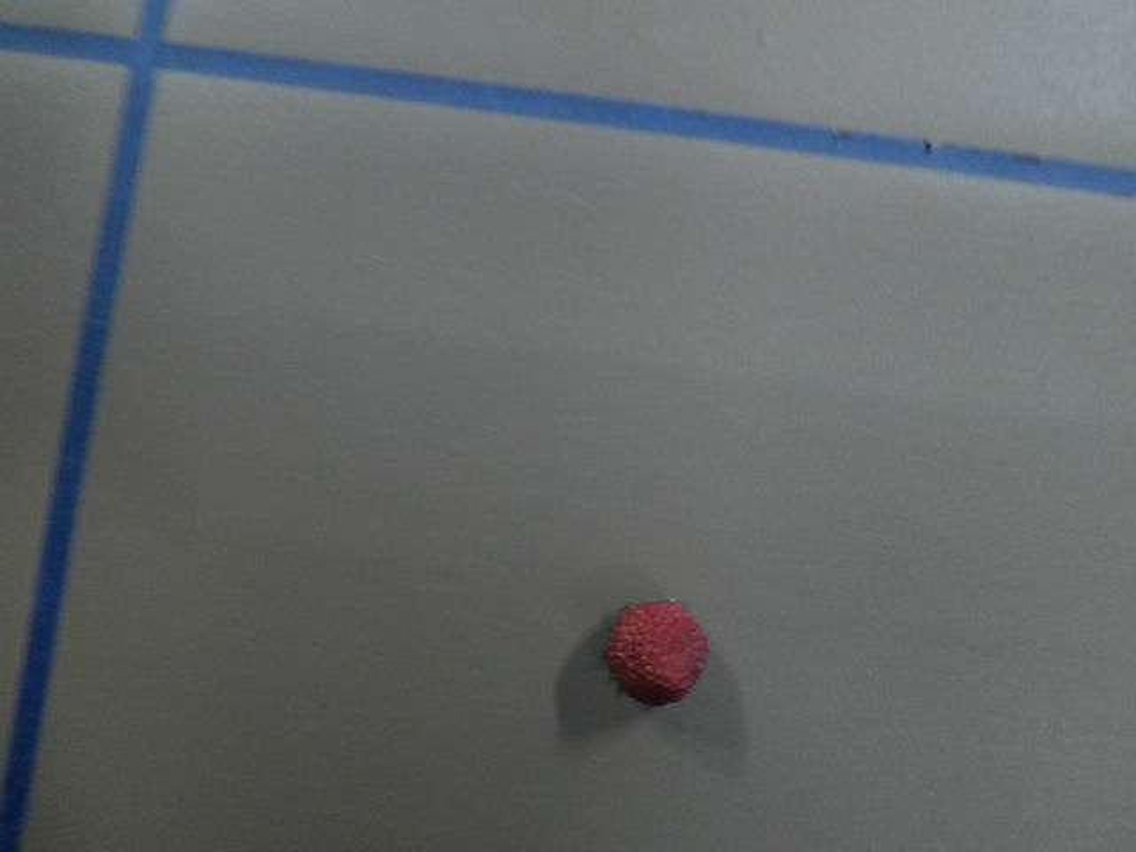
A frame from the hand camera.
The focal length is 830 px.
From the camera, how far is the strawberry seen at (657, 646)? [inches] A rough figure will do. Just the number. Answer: 9
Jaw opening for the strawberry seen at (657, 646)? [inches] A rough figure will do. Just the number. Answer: 1
